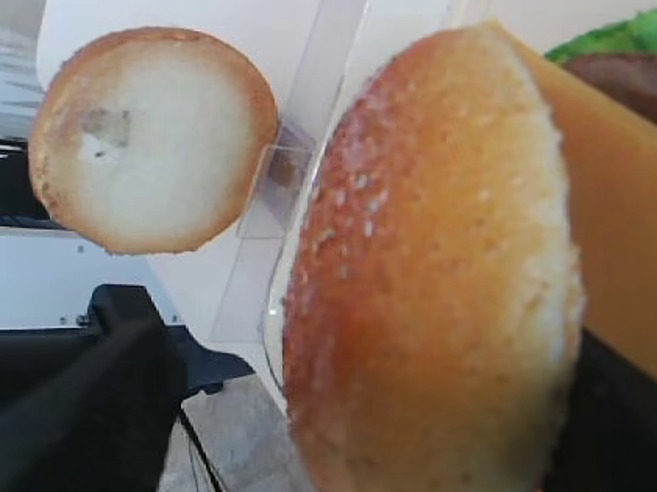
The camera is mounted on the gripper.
How long would a straight line from the sesame top bun at (433, 286) to point (131, 252) be? Round it.
Answer: Best guess: 0.23 metres.
How long would a straight line from point (301, 397) to point (78, 338) be? Round it.
Answer: Best guess: 0.39 metres.
How long would a straight line from point (428, 211) to point (284, 270) be? Round it.
Answer: Best guess: 0.19 metres.
Which is closest to the camera between point (301, 397) and point (78, 338)?
Answer: Point (301, 397) is closer.
Point (131, 252) is further than point (503, 306) by how much? Round it.
Answer: Point (131, 252) sits 0.22 metres further back.
